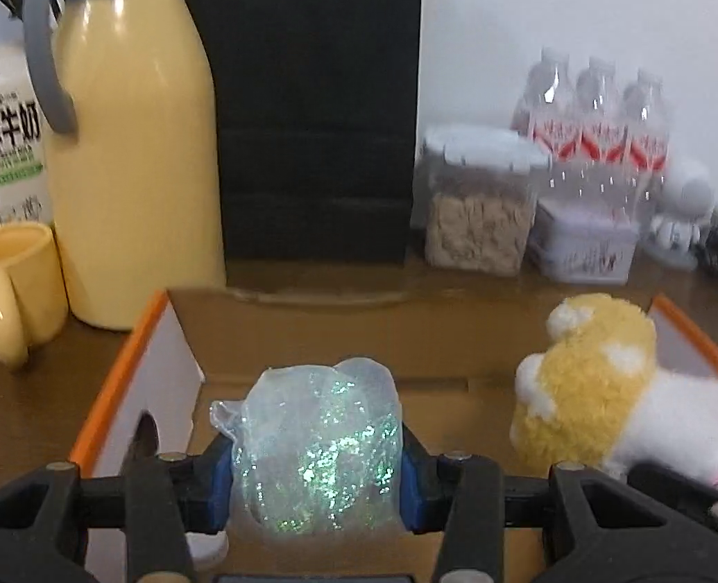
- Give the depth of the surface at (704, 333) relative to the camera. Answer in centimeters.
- ~42.3 centimetres
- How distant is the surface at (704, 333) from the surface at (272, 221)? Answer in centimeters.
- ~43.8 centimetres
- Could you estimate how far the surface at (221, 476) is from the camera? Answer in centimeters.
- ~11.0 centimetres
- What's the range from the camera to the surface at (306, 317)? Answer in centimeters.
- ~30.4 centimetres
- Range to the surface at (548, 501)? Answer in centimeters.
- ~9.5 centimetres
